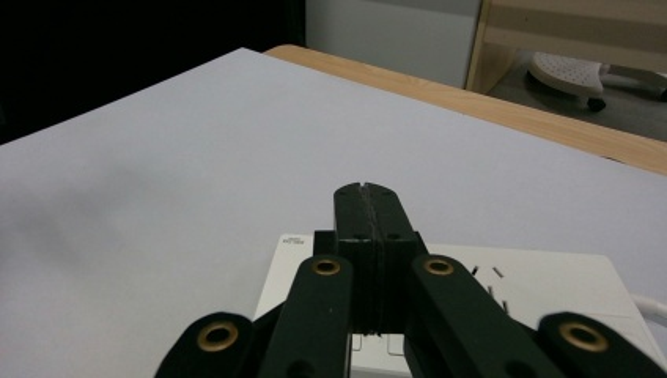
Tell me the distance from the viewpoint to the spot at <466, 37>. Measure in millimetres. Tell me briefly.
The depth of the spot at <466, 37> is 1321 mm.

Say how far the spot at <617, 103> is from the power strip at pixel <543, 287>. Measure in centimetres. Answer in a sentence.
The segment joining the spot at <617, 103> and the power strip at pixel <543, 287> has a length of 178.2 cm.

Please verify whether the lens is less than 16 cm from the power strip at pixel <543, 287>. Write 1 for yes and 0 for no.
0

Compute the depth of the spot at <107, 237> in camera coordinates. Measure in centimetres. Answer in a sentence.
The distance between the lens and the spot at <107, 237> is 28.5 cm.

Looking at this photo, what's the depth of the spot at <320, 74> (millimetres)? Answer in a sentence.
From the lens, the spot at <320, 74> is about 495 mm away.

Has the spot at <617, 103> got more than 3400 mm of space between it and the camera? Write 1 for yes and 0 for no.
0

